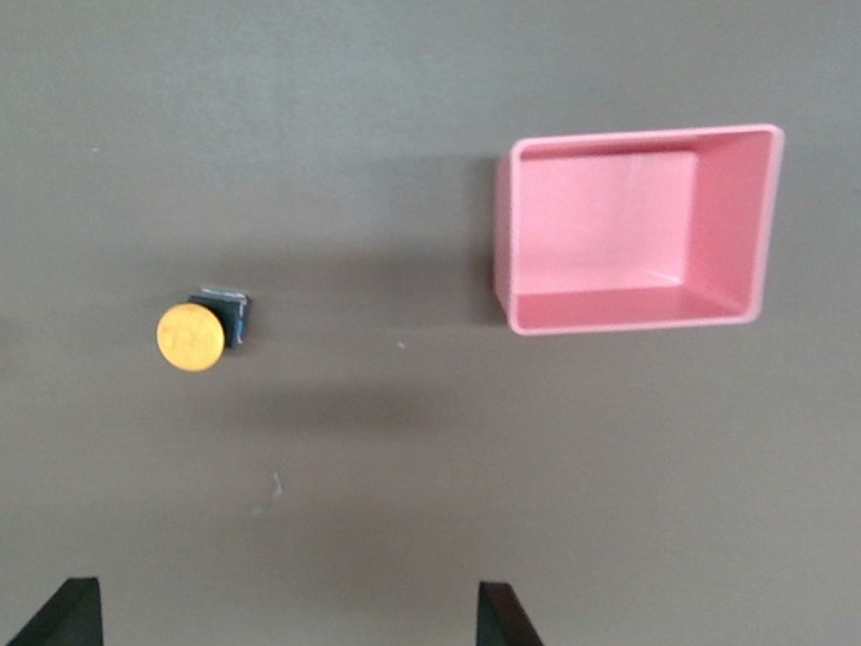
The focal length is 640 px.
How much distance separates the camera from the yellow button at (189,329)? Report lengths in inches.

14.2in

Quick one: is the yellow button at (189,329) under 0.88in wide? True or false?

false

From where this photo was taken, how far away is the pink box at (628,230)? Report lengths in inches.

16.5in

